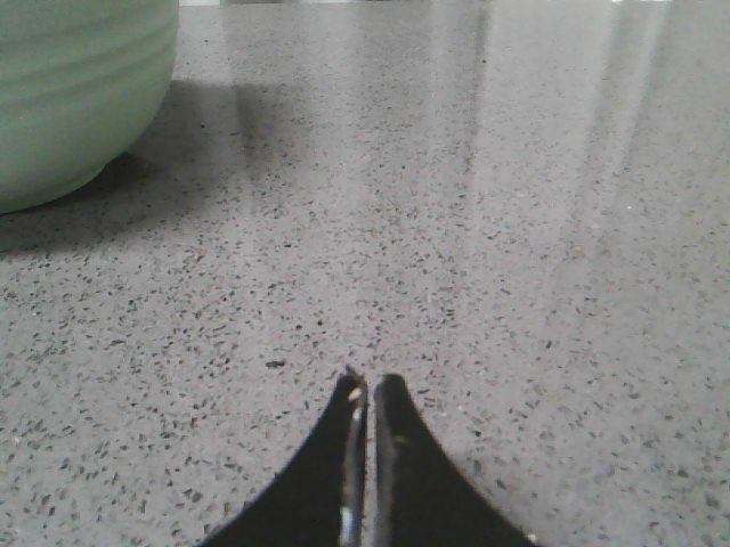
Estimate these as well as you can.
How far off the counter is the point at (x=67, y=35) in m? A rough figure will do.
0.08 metres.

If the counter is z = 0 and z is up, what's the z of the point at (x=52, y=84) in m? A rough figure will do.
0.07 metres.

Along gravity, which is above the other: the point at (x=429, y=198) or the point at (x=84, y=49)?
The point at (x=84, y=49).

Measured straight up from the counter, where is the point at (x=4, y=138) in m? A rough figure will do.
0.05 metres.

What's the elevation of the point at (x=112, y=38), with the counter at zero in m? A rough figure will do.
0.08 metres.

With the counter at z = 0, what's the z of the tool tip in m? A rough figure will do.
0.04 metres.

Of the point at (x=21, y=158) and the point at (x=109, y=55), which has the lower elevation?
The point at (x=21, y=158).

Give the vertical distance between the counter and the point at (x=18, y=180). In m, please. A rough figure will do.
0.03 metres.

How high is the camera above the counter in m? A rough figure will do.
0.13 metres.

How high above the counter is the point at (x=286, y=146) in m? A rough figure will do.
0.00 metres.

